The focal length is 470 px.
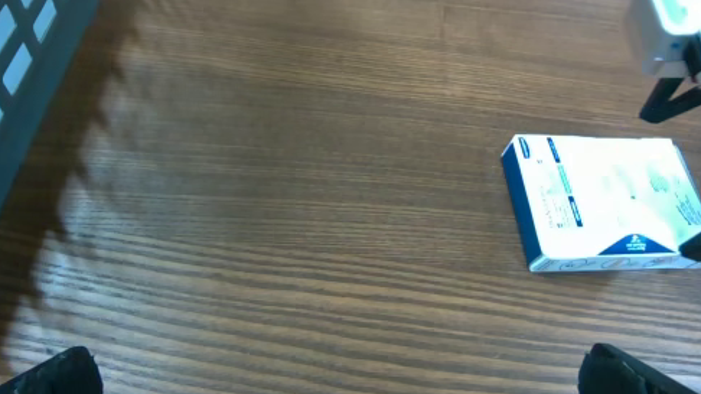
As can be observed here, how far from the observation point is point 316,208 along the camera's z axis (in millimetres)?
271

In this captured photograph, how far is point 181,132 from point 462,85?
192 millimetres

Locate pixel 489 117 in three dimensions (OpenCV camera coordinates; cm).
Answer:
(9.4, -5.4, 32.0)

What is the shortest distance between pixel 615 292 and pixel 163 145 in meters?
0.277

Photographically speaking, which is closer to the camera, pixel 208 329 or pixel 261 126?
pixel 208 329

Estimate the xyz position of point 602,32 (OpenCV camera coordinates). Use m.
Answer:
(0.201, -0.131, 0.377)

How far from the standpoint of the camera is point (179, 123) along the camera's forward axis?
0.289 meters

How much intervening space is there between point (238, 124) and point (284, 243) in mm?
86

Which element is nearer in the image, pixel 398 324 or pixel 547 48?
pixel 398 324

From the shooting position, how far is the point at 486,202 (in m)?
0.286

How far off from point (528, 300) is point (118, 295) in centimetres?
21.7

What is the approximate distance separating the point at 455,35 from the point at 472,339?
22.7 cm

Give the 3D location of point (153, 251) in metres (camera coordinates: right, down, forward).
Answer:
(-0.105, 0.029, 0.247)

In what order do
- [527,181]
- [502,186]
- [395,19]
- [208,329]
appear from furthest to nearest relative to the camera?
[395,19] → [502,186] → [527,181] → [208,329]

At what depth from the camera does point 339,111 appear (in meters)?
0.307

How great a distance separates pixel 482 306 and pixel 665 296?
0.111 meters

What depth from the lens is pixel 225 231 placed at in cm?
25.7

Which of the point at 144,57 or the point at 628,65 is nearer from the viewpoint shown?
the point at 144,57

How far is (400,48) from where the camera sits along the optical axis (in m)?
0.342

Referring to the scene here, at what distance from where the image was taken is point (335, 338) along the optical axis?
23.6 centimetres

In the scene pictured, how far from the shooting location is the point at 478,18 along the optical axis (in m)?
0.369

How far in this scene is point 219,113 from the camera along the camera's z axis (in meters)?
0.296

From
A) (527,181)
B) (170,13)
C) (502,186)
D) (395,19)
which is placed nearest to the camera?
(527,181)
